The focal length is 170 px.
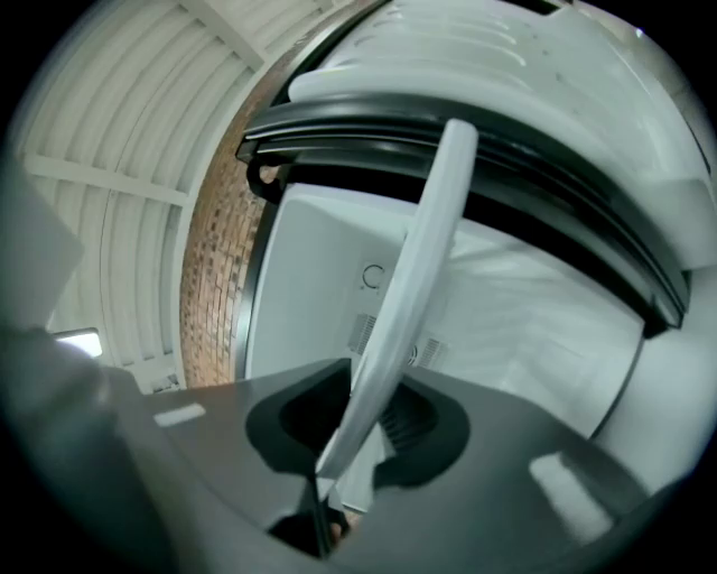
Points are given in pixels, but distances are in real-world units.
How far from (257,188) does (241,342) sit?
0.500 feet

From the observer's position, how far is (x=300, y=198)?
5.38 inches

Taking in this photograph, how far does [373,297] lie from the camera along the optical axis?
1.055 ft

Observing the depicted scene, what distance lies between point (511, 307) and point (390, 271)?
0.234 m

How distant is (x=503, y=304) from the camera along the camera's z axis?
0.247 metres

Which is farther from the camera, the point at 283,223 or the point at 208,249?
the point at 208,249

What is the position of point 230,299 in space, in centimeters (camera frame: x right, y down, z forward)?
(-60.3, 7.5, 66.3)

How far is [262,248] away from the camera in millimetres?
142

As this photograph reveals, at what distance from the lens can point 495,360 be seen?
0.258m

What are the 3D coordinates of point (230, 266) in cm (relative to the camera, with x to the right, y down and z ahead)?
(-59.8, -7.9, 65.7)

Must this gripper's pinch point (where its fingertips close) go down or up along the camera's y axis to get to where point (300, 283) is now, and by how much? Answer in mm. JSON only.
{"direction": "up", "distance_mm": 54}

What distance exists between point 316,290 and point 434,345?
0.233m

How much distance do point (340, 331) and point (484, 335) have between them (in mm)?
281

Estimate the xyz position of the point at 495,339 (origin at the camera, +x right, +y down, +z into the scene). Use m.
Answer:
(0.249, 0.103, 0.257)

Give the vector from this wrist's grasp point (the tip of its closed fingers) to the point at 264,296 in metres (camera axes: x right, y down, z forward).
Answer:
(-0.083, -0.041, 0.039)

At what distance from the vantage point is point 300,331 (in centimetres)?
21.5

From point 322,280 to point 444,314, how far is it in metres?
0.219

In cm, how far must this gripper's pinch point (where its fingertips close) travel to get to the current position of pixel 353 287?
22.7

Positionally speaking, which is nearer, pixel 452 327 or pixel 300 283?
pixel 300 283

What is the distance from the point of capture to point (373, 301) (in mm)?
322

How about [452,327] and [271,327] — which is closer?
[271,327]

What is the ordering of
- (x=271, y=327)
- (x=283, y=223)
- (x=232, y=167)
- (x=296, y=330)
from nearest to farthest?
(x=283, y=223)
(x=271, y=327)
(x=296, y=330)
(x=232, y=167)

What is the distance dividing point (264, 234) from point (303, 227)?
37 mm

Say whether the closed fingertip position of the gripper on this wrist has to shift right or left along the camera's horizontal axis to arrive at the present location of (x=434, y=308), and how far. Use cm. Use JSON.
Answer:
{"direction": "right", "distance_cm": 13.8}

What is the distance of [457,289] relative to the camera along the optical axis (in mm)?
274

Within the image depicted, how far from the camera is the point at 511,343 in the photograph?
0.811 ft

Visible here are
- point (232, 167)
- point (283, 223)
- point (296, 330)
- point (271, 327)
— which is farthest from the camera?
point (232, 167)
